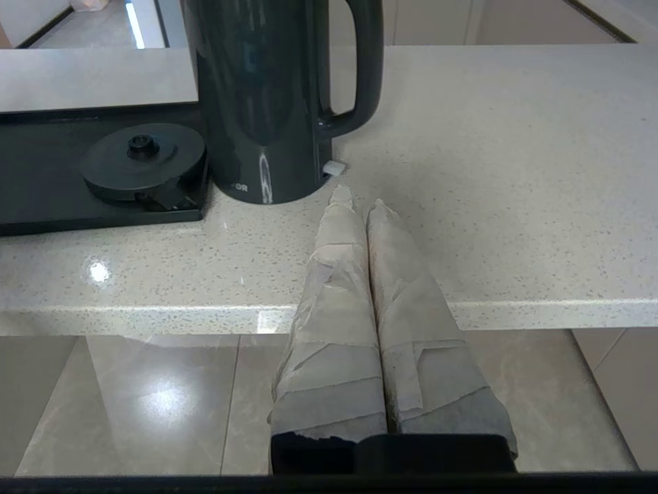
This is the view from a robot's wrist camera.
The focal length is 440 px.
1. Depth to the surface at x=622, y=459, please.
~1094 mm
2. which is deeper the surface at x=525, y=126 or the surface at x=597, y=403
the surface at x=597, y=403
3. depth from camera for the surface at x=13, y=184
~476 mm
4. Could you estimate how far the surface at x=213, y=405 is from the camera?
~1168 mm
5. Please report the distance between the lens and the surface at x=600, y=142.
~559 mm
6. From the camera, how far is the surface at x=96, y=20?
~3501 mm
7. How far is the surface at x=96, y=20 to the surface at x=597, y=403?
~4135 mm
